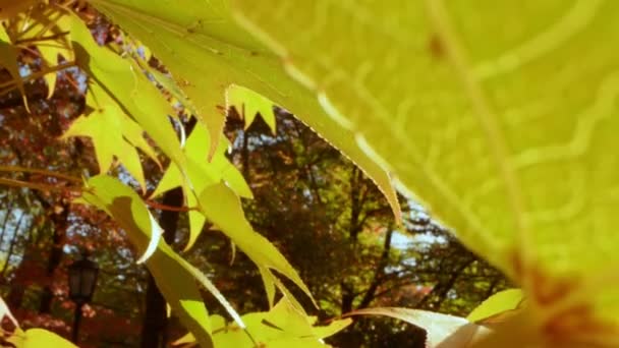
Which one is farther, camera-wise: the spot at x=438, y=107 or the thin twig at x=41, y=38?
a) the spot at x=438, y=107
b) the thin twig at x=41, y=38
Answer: b) the thin twig at x=41, y=38
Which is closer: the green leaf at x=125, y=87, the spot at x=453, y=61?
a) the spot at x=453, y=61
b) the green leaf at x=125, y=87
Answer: a) the spot at x=453, y=61
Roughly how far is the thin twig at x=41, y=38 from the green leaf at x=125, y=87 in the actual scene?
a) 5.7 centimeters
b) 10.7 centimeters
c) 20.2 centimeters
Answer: b) 10.7 centimeters
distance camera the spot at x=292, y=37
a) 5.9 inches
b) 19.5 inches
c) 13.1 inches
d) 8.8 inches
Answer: c) 13.1 inches
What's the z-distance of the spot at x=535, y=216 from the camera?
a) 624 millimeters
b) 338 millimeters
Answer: b) 338 millimeters
